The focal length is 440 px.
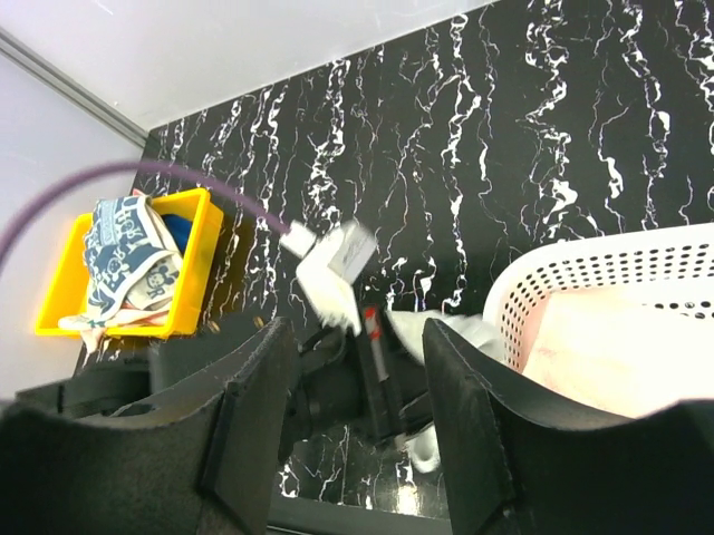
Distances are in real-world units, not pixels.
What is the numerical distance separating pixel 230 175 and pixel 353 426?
59.9 centimetres

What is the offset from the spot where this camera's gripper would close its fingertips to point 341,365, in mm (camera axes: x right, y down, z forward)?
(-12, 47, 163)

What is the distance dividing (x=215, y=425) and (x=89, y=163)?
3.405ft

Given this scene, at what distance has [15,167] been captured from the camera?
79.2 centimetres

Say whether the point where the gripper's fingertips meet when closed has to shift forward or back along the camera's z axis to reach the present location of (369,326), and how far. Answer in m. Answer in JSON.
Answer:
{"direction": "forward", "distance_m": 0.164}

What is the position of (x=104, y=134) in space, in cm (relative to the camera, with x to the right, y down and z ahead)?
(-56.3, -30.2, 94.6)

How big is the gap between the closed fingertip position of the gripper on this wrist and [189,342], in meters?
0.111

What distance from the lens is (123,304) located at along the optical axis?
671mm

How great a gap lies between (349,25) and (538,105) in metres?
0.351

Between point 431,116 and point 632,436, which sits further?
point 431,116

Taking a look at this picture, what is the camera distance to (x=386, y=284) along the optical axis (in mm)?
560

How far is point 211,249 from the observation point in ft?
2.373

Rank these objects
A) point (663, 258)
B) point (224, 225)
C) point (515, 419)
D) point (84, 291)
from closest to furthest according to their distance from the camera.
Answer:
point (515, 419) < point (663, 258) < point (224, 225) < point (84, 291)

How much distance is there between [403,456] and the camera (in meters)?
0.472

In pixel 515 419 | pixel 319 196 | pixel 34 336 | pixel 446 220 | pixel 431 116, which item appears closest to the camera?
pixel 515 419

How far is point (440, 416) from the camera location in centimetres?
12.1

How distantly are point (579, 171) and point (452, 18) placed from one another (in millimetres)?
355

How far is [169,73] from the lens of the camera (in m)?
0.840

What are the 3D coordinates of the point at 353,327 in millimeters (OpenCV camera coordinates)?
(-6, 39, 311)

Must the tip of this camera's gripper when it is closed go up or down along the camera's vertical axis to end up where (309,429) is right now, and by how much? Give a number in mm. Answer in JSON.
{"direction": "down", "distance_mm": 87}

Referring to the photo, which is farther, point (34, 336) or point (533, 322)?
point (34, 336)

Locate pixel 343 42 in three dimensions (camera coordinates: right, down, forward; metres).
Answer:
(-0.032, -0.396, 0.749)

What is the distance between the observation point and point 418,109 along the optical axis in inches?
25.36

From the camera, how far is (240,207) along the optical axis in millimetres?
748

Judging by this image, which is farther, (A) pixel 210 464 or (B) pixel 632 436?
(A) pixel 210 464

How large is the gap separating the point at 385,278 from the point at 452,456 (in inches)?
18.07

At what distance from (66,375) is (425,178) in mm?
779
